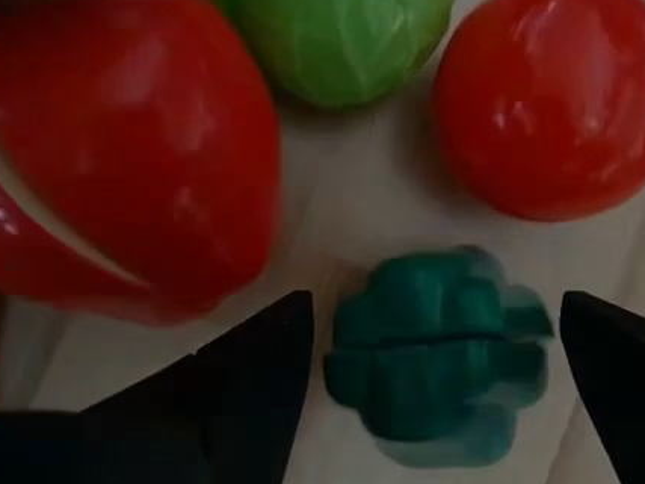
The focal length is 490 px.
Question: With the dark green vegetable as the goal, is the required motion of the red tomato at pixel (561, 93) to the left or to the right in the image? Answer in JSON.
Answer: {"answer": "left"}

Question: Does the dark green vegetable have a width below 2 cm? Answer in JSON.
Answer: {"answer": false}

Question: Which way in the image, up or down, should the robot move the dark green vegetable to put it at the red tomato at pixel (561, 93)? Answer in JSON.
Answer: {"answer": "up"}

